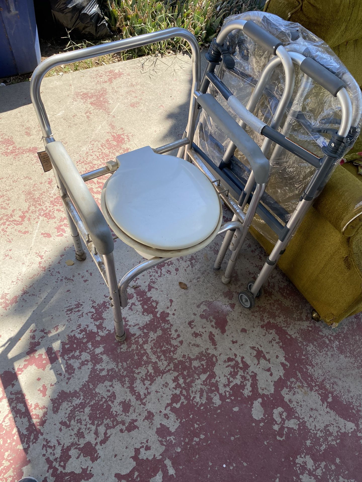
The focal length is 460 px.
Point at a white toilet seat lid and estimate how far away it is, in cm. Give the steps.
Position in the image: (162, 200)
Edge pixels: (111, 176), (216, 227)
Apparent size = √((216 − 111)² + (227 − 176)²) = 117 px
Actual size ≈ 36.1 cm
Distance = focal length × actual size / apparent size = 460 × 36.1 / 117 = 141.9 cm
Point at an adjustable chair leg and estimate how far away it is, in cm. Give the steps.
Position in the image: (71, 223)
Edge pixels: (54, 169), (82, 260)
Apparent size = √((82 − 54)² + (260 − 169)²) = 95 px
Actual size ≈ 38.5 cm
Distance = focal length × actual size / apparent size = 460 × 38.5 / 95 = 186.4 cm
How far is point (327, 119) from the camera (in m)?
1.445
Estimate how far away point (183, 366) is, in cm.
172.9
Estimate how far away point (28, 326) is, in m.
1.751
